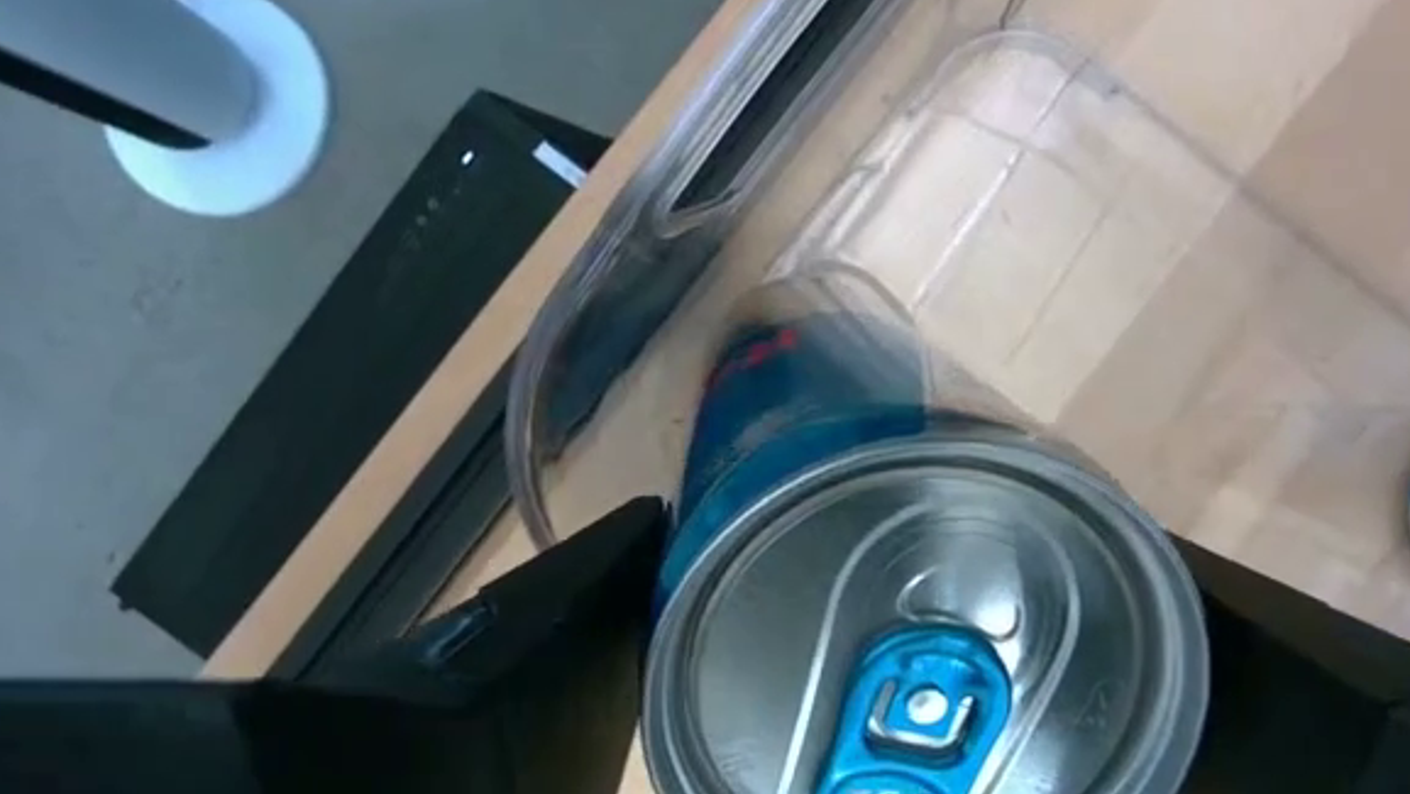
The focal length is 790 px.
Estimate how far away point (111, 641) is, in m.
1.014
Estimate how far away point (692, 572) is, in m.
0.072
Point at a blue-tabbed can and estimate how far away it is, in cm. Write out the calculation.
Location: (922, 651)
Opposite edges: (670, 549), (1171, 549)
Apparent size = 1171 - 670 = 501 px
True size ≈ 4.6 cm
Depth = focal length * true size / apparent size = 790 * 4.6 / 501 = 7.3 cm
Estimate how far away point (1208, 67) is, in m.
0.207
